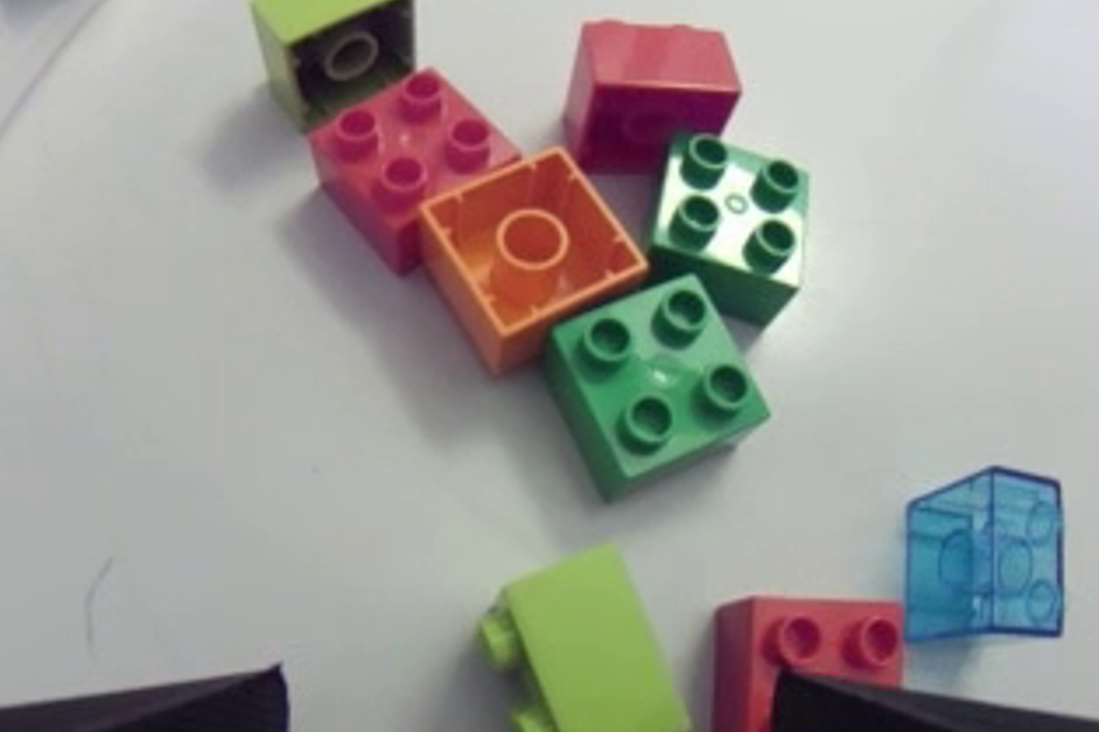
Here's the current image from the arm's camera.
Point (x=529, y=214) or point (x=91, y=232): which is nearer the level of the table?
point (x=91, y=232)
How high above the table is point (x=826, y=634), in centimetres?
about 2 centimeters
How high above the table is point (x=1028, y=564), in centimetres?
about 3 centimeters
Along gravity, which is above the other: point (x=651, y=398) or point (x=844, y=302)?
point (x=651, y=398)
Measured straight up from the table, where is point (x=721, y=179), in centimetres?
about 2 centimeters
